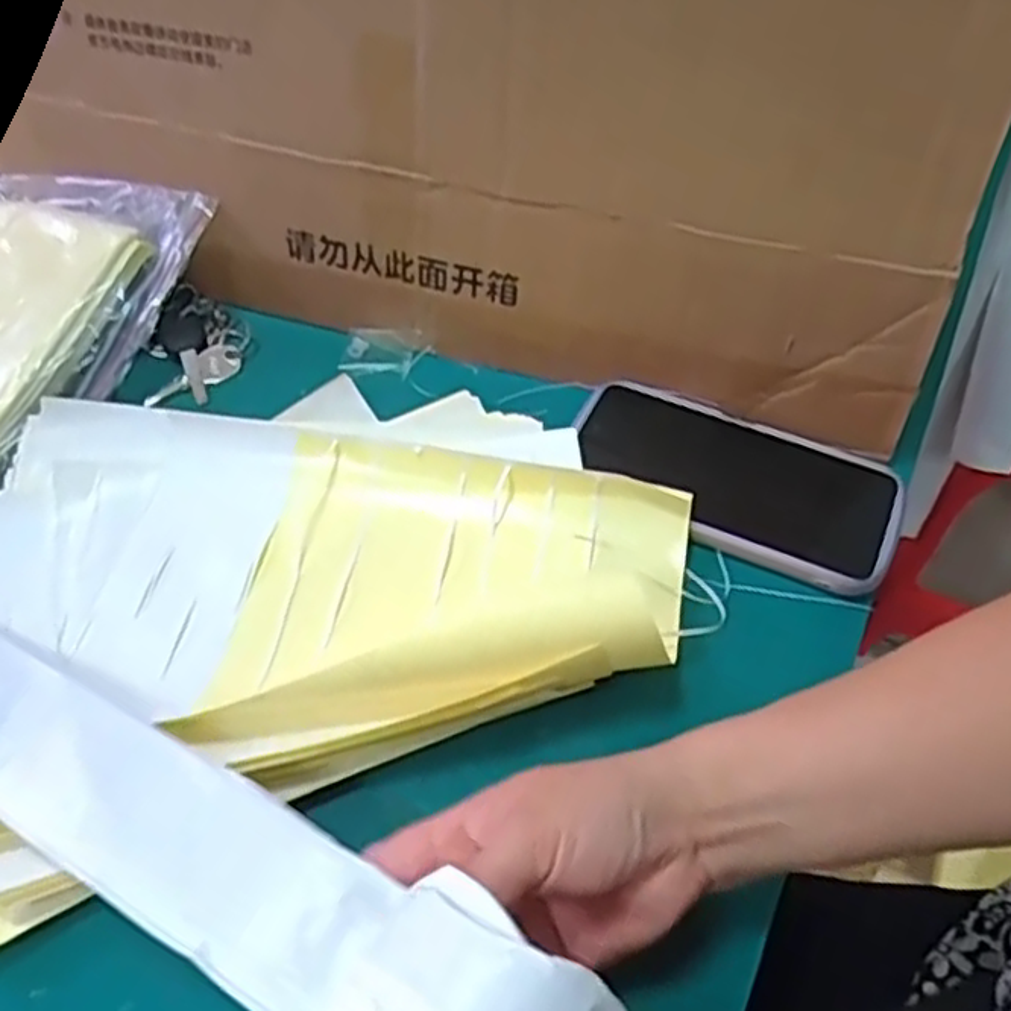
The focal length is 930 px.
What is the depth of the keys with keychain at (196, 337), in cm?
55.7
